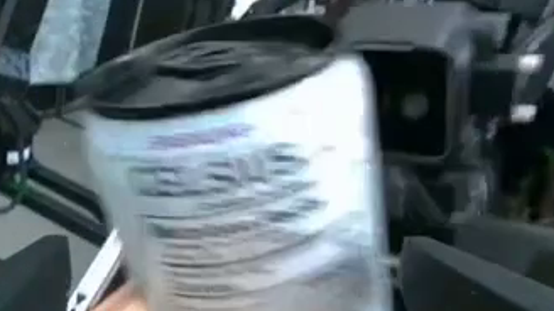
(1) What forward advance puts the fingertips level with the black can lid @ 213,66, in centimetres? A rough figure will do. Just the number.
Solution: 1
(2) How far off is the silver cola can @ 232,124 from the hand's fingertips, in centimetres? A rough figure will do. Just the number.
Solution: 3
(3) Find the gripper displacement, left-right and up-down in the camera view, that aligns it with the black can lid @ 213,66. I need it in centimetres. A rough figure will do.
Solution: 1 left; 4 up
